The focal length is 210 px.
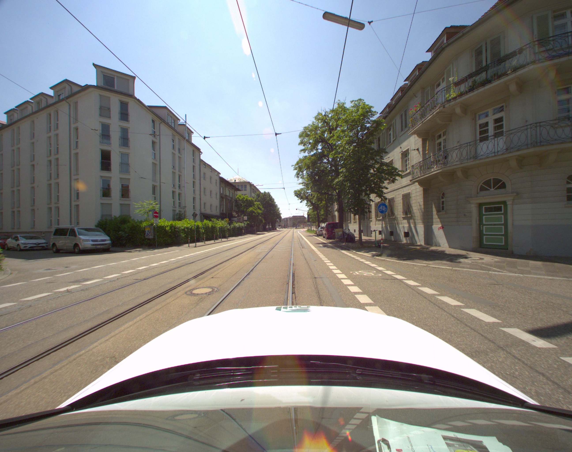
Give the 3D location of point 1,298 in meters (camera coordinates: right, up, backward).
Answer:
(-6.43, -1.62, -4.77)

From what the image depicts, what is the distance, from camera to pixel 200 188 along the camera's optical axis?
3902 centimetres

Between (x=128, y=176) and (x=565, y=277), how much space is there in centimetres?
3081

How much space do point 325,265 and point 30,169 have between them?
39.1 m

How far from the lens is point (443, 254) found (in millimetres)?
11017

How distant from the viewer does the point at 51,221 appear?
24.2 metres

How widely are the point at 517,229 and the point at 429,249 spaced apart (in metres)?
3.84

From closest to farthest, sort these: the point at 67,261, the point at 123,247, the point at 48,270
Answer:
the point at 48,270
the point at 67,261
the point at 123,247

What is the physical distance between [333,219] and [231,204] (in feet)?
91.2

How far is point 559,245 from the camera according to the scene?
8988 mm

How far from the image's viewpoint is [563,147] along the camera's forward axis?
8.22 meters

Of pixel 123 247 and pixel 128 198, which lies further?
pixel 128 198

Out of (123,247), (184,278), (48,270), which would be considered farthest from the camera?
(123,247)

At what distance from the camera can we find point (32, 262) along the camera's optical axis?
36.9 ft

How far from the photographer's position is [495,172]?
1045 centimetres

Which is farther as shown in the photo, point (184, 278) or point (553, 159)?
point (553, 159)

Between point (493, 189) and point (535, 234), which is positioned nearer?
point (535, 234)

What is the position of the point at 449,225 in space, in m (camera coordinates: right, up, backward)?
(9.36, -0.03, -12.56)

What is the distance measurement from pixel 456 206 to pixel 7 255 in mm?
21798

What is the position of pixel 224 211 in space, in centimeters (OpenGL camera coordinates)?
(-1628, 310, -5310)

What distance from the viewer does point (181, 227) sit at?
20072 millimetres

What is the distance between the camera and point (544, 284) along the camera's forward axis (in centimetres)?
579

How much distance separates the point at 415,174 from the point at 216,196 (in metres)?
41.4
